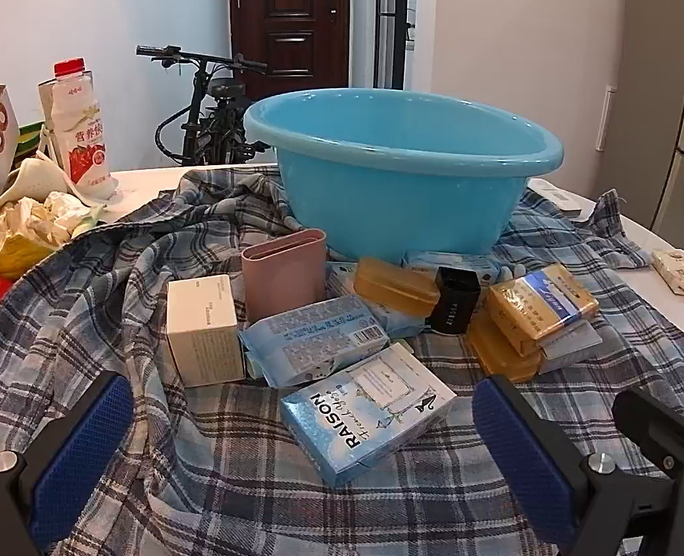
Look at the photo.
Which one is farther, camera-wise: the gold packet at (x=542, y=309) or the blue RAISON box at (x=368, y=421)? Tell me briefly.
The gold packet is farther.

Which one is farther, camera-wise: the pink holder at (x=284, y=273) or the cream box at (x=204, y=329)? Tell me briefly.
The pink holder is farther.

Which one is farther, camera-wise: the milk bottle at (x=79, y=128) or the plaid cloth at (x=269, y=530)? Tell me briefly.
The milk bottle is farther.

Which one is farther, camera-wise: the blue tissue pack at (x=319, y=339) or the blue plastic basin at (x=401, y=187)? Tell me briefly.
The blue plastic basin is farther.

Which one is farther, camera-wise: the spot at pixel (x=331, y=238) or the small black box at (x=454, y=299)? Tell me briefly.
The spot at pixel (x=331, y=238) is farther.

Which one is farther, camera-wise: the spot at pixel (x=452, y=222) or the spot at pixel (x=68, y=119)? Tell me briefly.
The spot at pixel (x=68, y=119) is farther.

